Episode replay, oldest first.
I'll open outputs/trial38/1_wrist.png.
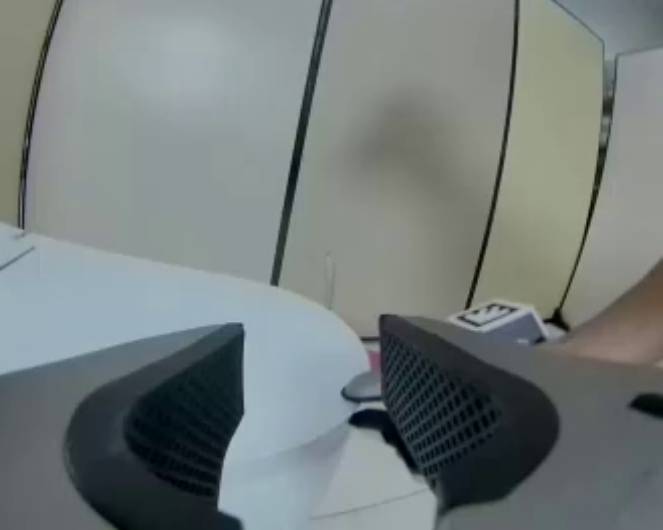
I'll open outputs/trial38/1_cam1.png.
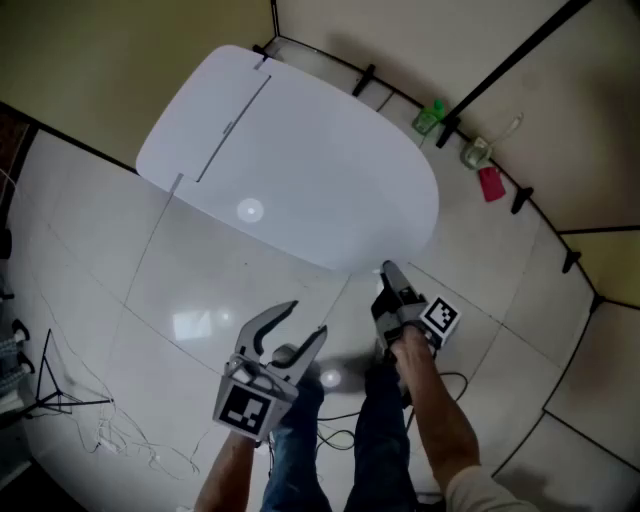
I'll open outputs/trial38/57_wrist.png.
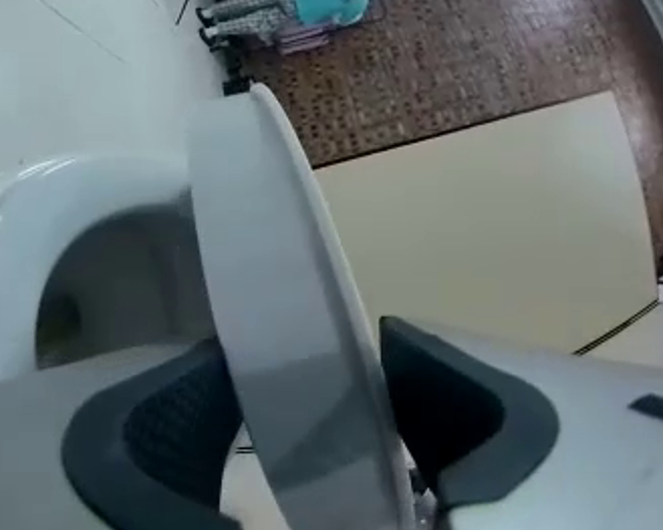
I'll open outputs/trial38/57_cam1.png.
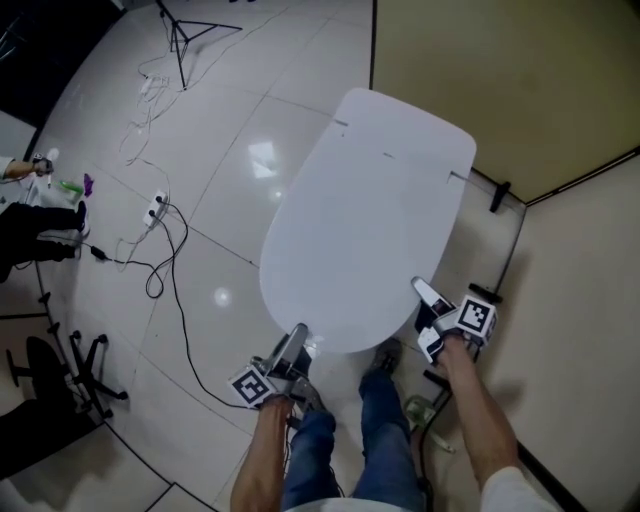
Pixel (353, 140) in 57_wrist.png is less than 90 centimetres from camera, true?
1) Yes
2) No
2

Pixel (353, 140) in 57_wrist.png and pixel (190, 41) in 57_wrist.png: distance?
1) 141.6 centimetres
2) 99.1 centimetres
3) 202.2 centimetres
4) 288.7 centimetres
1

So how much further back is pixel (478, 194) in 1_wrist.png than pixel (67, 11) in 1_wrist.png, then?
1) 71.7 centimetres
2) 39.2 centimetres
1

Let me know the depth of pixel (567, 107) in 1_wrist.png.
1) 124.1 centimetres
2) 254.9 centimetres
1

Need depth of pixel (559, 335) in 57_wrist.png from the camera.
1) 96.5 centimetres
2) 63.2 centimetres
1

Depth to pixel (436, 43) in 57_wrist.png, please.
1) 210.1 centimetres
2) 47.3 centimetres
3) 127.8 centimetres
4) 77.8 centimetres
1

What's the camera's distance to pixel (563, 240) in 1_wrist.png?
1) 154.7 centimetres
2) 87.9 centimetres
1

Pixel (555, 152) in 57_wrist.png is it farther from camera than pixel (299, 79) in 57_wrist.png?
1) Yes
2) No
2

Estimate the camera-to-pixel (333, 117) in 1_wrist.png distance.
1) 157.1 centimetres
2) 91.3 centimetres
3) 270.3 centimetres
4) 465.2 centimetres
2

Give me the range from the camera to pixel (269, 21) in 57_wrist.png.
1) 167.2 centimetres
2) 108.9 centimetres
1

